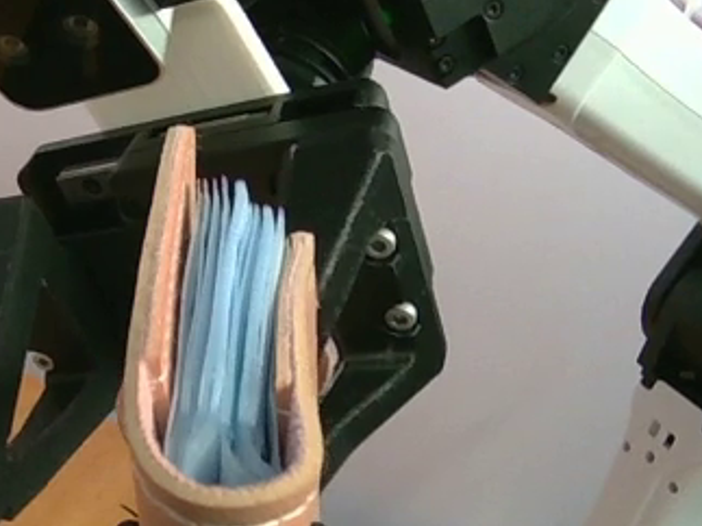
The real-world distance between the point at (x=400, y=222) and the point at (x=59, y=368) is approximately 10.1 cm.
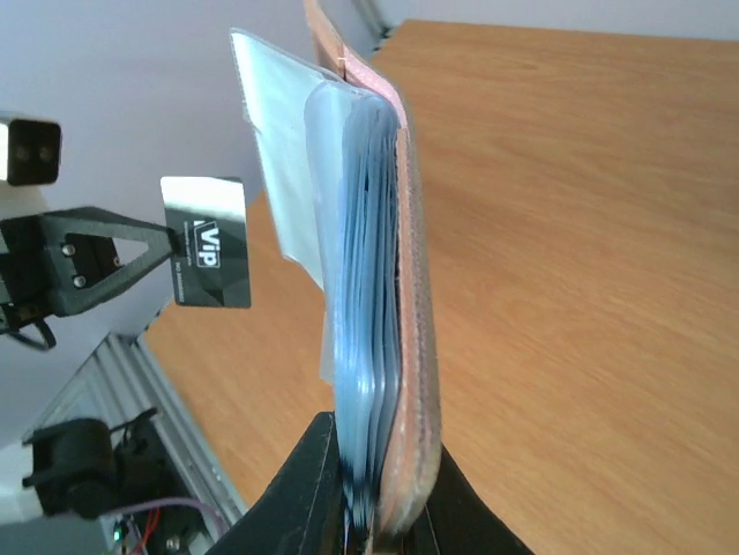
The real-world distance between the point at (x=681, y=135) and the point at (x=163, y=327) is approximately 72.0 cm.
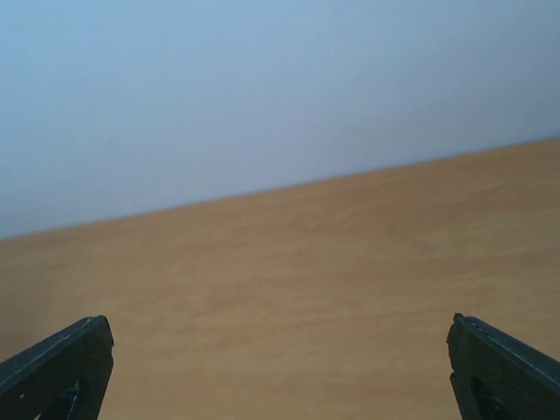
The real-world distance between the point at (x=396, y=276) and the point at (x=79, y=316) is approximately 44.4 cm.
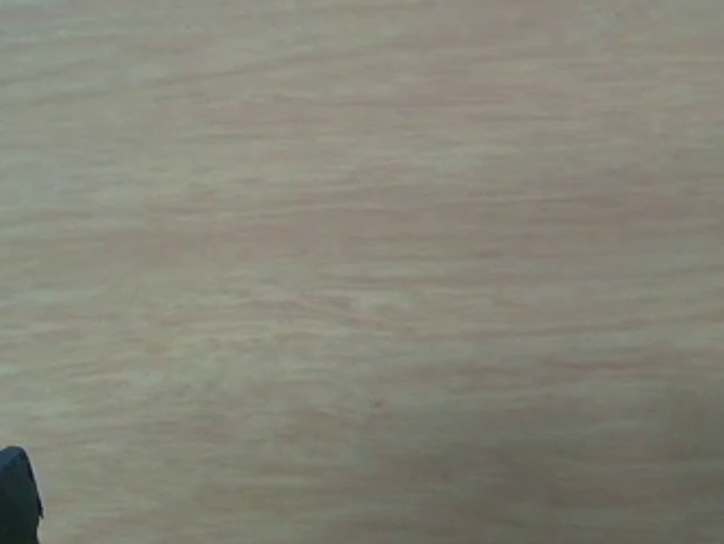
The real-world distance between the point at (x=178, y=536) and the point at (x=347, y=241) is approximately 7.9 cm.
